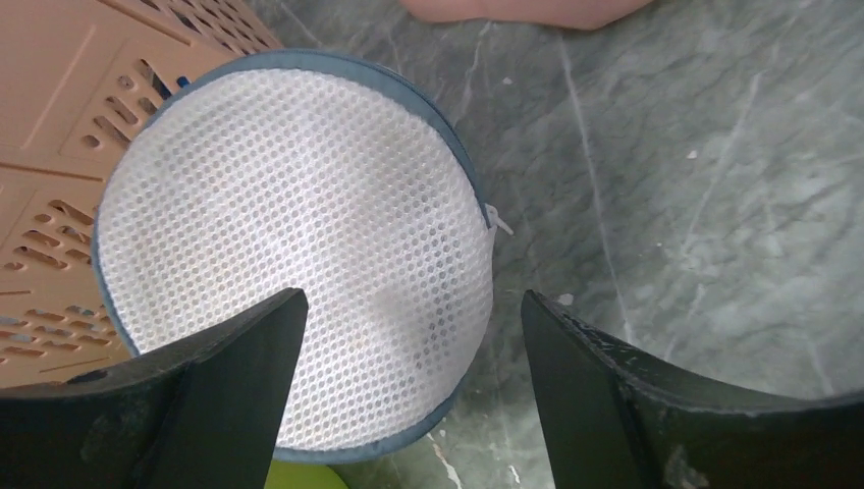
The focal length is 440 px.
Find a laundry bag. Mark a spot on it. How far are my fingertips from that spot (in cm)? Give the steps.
Where the fingertips would meet: pixel (412, 299), depth ~ 14.9 cm
Laundry bag: pixel (292, 182), depth ~ 17.0 cm
Forward = object depth - fingertip depth = 17.0 - 14.9 = 2.1 cm
Right of the fingertips ~ -4.7 cm
Down from the fingertips ~ -4.2 cm
Distance = sqrt(forward**2 + right**2 + down**2) = sqrt(2.1**2 + (-4.7)**2 + (-4.2)**2) = 6.6 cm
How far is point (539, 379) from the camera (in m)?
0.126
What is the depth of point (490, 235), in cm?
15.9
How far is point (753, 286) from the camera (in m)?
0.210
